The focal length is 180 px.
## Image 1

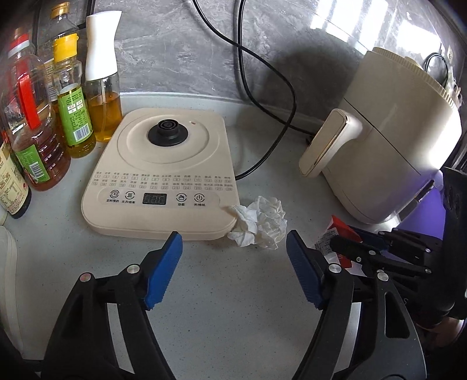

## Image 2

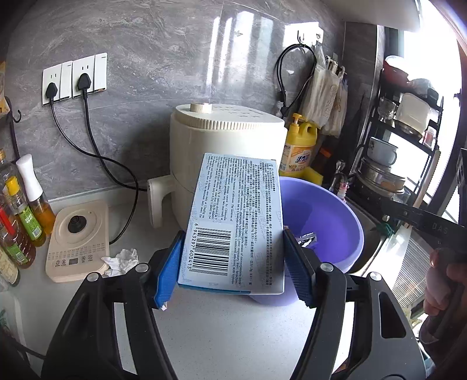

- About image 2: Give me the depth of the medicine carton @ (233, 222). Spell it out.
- One hundred eleven millimetres.
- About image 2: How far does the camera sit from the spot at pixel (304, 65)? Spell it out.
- Four hundred eighty-six millimetres.
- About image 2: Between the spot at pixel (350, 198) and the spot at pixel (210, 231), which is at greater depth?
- The spot at pixel (350, 198).
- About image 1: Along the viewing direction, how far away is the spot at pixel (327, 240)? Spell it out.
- One hundred fifty-seven millimetres.
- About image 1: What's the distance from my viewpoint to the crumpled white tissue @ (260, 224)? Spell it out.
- One hundred eighty-three millimetres.
